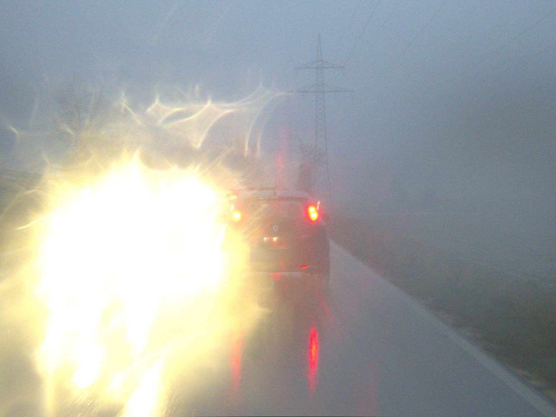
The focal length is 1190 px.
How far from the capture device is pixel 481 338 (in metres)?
12.2

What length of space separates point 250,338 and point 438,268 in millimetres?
4460

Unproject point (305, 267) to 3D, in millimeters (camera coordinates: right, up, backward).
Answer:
(394, -846, -17113)

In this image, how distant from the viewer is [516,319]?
13.6 metres

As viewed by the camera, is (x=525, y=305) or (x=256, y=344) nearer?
(x=525, y=305)

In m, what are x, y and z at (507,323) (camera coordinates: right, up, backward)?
(2.52, -1.25, -13.09)

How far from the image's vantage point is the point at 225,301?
1716 cm

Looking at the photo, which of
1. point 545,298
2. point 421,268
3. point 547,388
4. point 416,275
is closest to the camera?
point 547,388

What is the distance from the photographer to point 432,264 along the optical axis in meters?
20.9

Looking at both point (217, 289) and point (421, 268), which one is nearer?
point (217, 289)

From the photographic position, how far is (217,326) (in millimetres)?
16957

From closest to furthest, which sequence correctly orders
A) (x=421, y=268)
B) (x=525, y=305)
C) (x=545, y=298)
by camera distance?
(x=525, y=305) → (x=545, y=298) → (x=421, y=268)

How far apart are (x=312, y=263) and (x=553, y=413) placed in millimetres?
9019

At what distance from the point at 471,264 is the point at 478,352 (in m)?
8.65

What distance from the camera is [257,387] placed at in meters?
17.1

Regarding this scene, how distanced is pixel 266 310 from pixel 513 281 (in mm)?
3656

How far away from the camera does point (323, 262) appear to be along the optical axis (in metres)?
17.1

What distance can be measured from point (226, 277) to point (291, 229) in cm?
116

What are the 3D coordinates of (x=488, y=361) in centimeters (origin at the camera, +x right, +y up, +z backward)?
(186, -134, -1050)

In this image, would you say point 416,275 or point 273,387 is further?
point 416,275

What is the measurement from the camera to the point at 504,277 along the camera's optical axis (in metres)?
17.5

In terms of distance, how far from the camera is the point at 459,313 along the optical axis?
14364 mm

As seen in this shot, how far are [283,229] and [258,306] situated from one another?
3.78 ft
